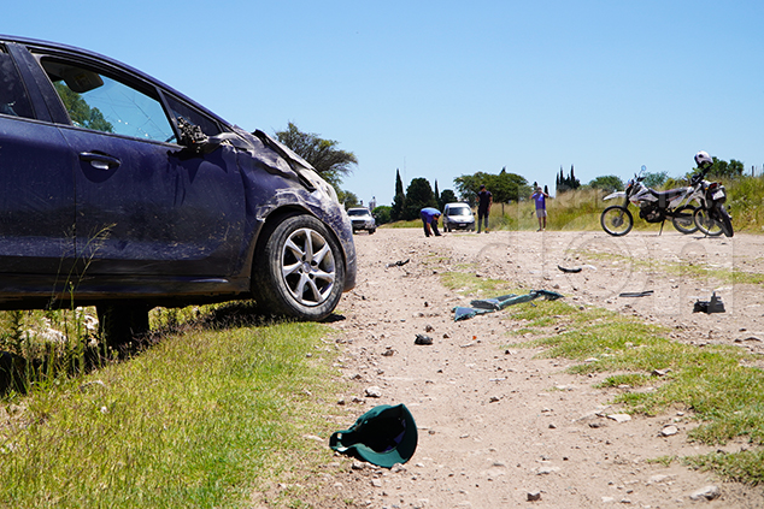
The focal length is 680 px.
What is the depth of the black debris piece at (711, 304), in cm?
552.3
